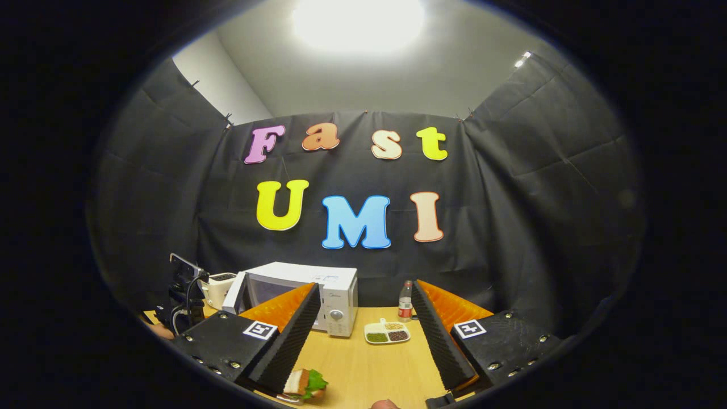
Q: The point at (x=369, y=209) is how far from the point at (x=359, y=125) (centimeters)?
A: 62.2 cm
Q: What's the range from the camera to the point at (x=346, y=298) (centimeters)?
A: Looks like 49.7 cm.
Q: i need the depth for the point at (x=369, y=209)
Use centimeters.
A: Roughly 93.3 cm.
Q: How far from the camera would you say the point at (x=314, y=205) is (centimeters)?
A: 92.9 cm or so.
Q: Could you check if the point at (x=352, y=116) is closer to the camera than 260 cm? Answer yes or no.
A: Yes
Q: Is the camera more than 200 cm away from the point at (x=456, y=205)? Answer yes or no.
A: No
